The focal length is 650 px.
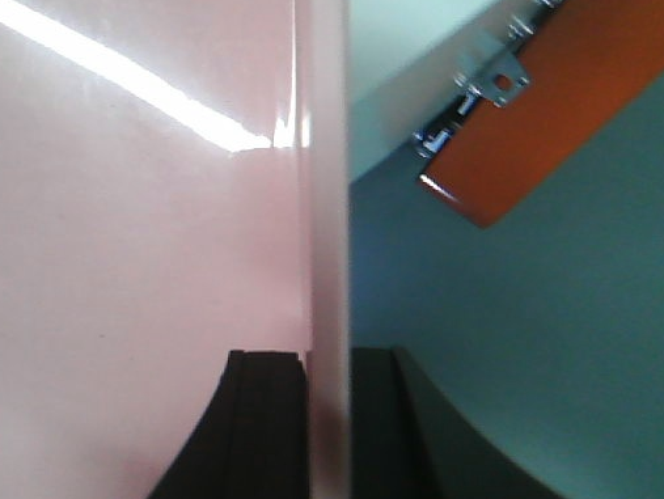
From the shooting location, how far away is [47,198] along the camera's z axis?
17.6 centimetres

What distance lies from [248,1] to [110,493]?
13.5cm

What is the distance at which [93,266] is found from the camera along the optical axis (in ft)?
0.59

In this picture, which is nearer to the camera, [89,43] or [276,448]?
[276,448]

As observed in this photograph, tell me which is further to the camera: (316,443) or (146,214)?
(146,214)

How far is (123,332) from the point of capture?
179 millimetres

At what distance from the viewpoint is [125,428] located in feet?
0.58

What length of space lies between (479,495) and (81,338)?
13.6 cm

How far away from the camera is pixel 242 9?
0.17 meters

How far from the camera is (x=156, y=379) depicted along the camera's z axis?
178 mm

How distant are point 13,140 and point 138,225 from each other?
0.131ft

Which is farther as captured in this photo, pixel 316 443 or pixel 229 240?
pixel 229 240

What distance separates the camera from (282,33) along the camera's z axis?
16.7 centimetres

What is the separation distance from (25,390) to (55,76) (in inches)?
3.33

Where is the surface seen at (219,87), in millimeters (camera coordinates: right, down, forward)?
(-30, -43, 170)

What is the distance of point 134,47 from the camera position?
0.17 metres

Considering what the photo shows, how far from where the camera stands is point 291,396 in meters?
0.09

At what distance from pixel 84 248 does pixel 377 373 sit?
0.11m

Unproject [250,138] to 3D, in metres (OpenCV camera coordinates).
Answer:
(-0.022, -0.030, 0.170)

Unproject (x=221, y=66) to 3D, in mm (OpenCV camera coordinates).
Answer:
(-29, -48, 169)
